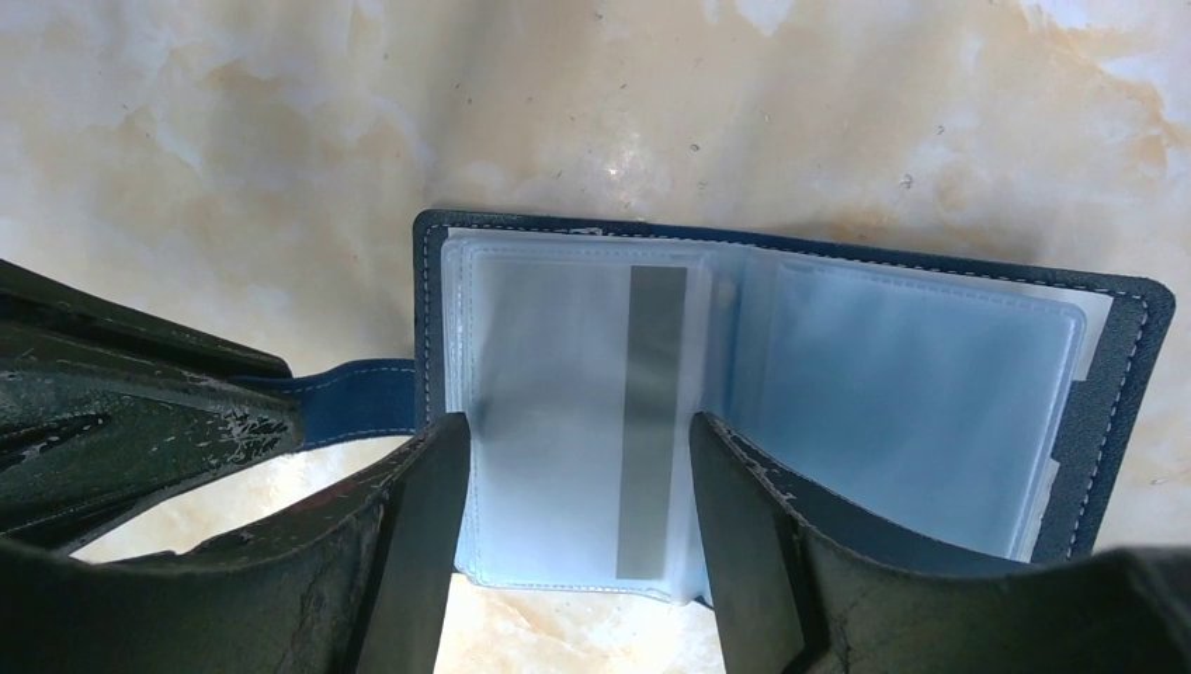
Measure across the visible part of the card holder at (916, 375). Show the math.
True span ≈ 15.8 cm
Edges: (422, 393), (1122, 449)
Apparent span = √((1122 - 422)² + (449 - 393)²) = 702 px
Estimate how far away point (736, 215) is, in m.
0.14
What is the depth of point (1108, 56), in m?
0.12
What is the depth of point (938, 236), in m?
0.14
